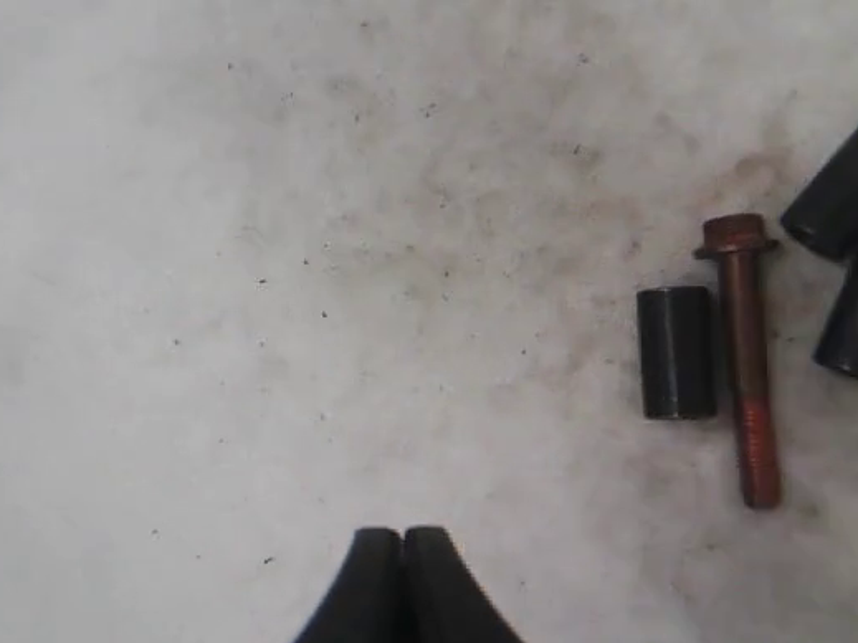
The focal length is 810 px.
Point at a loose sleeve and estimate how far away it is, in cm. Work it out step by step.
Pixel: (678, 351)
Edge pixels: (674, 286), (678, 418)
Size in the image = √((678 − 674)² + (418 − 286)²) = 132 px
Real size ≈ 3.4 cm
Depth = focal length × real size ÷ size in the image = 810 × 3.4 ÷ 132 = 20.9 cm
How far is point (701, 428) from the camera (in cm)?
21.8
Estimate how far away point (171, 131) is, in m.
0.28
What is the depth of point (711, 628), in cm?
21.5
